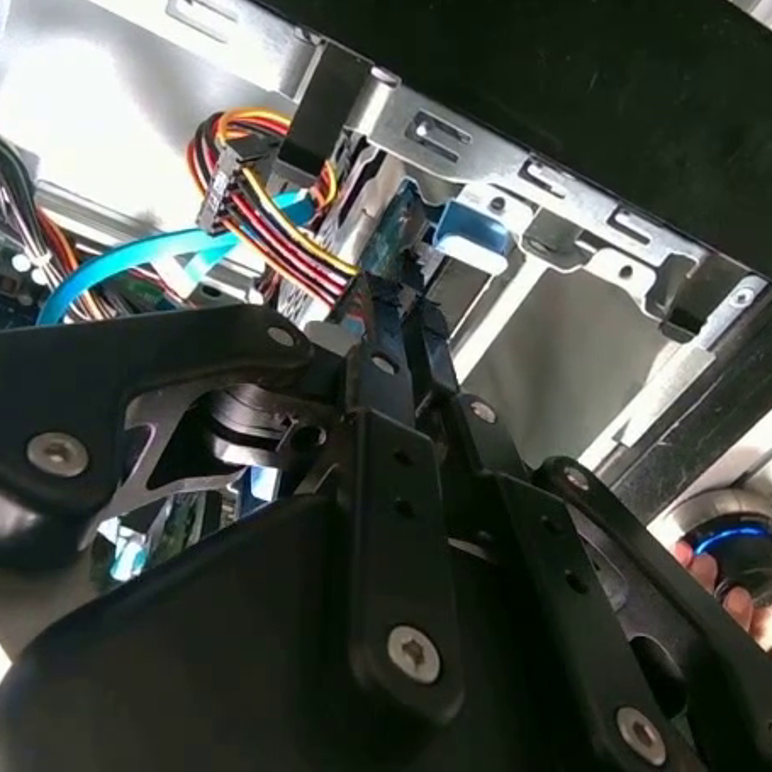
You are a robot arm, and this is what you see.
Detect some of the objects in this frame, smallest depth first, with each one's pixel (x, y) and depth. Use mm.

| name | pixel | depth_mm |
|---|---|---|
| multicolored wire bundle | [251, 214] | 152 |
| blue flat cable | [199, 238] | 197 |
| blue flat cable | [201, 263] | 248 |

